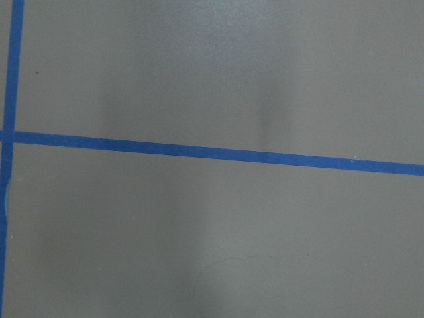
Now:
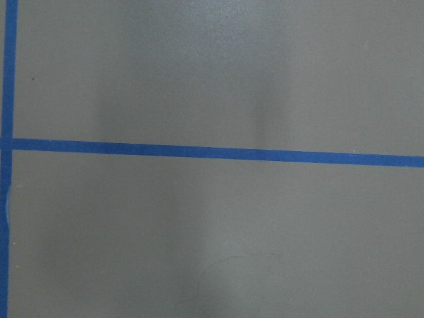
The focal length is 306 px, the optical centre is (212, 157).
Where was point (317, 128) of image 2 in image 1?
[319, 132]
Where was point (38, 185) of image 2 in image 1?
[38, 179]
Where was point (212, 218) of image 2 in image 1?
[212, 219]
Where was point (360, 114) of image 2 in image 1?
[362, 120]
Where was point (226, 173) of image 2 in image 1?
[227, 174]
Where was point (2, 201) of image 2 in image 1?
[2, 193]
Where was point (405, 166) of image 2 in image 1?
[406, 174]
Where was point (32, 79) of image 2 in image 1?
[36, 72]
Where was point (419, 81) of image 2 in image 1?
[423, 90]
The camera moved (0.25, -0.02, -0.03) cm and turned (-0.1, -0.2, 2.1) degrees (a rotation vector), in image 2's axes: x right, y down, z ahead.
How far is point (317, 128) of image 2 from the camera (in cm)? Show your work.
Match in image 1: (319, 132)
Lens distortion: small
Without the rotation = (319, 132) rotated by (0.1, 0.2, -2.1) degrees = (319, 128)
Disparity in x = 319 − 317 = 2 px, too small to triangulate
Estimated depth ≈ 28.5 cm
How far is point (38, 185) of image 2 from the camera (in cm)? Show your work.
Match in image 1: (38, 179)
Lens distortion: small
Without the rotation = (38, 179) rotated by (0.1, 0.2, -2.1) degrees = (40, 185)
Disparity in x = 40 − 38 = 2 px, too small to triangulate
Estimated depth ≈ 27.4 cm
